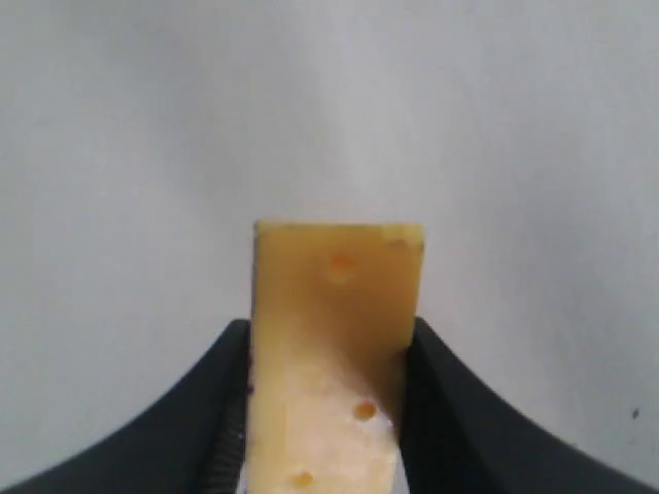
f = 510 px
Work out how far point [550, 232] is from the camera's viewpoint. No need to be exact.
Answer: 16 centimetres
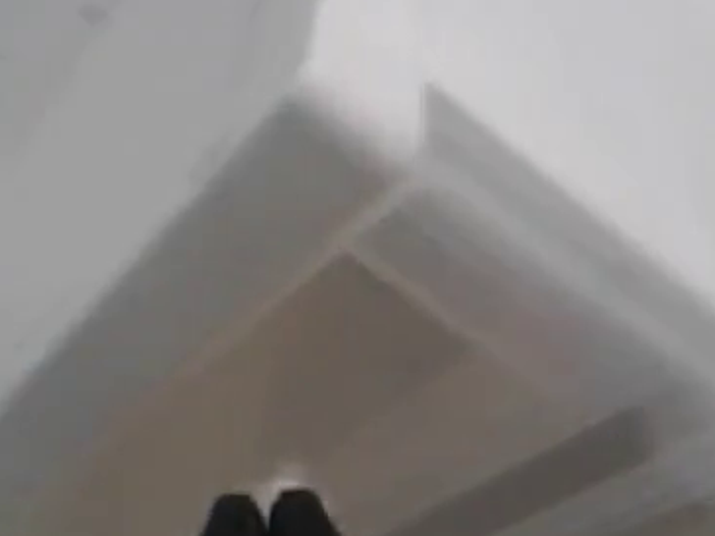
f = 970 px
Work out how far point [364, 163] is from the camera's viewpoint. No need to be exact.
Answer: 13 centimetres
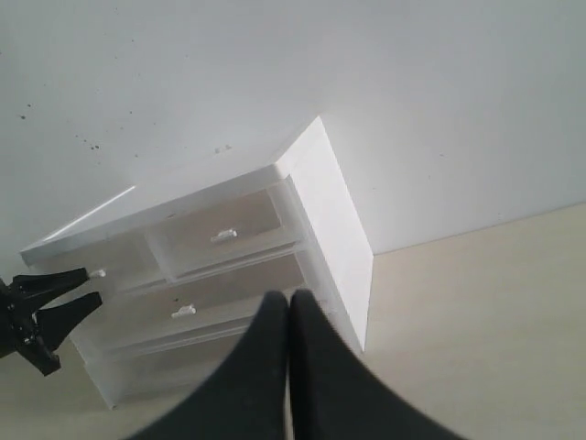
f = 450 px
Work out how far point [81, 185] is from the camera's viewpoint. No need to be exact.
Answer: 78 centimetres
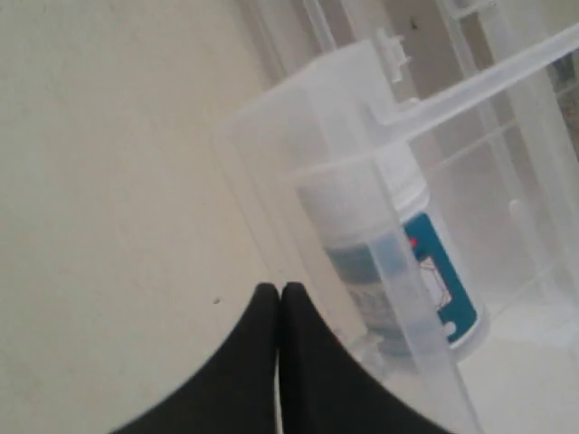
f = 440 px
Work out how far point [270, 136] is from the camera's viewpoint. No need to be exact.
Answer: 32 centimetres
